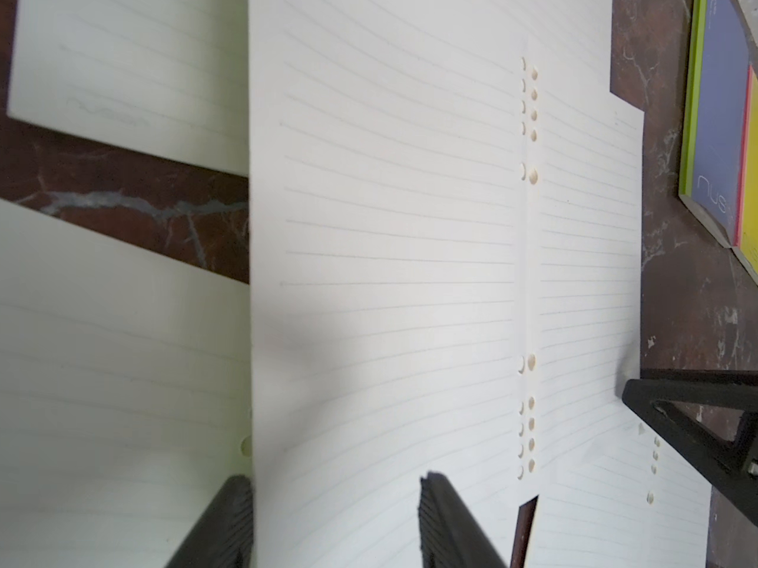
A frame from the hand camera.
- How far away along the pointing direction is the notebook at [12, 366] from the gripper fingertips, in cm? Number only.
= 0.8
- Report the notebook at [12, 366]'s offset above or below the gripper's aim line in the end effector's frame. Answer in cm.
= up: 3.0
- In this wrist-cam shot, is the notebook at [12, 366] on the left or the right side of the fingers?
= left
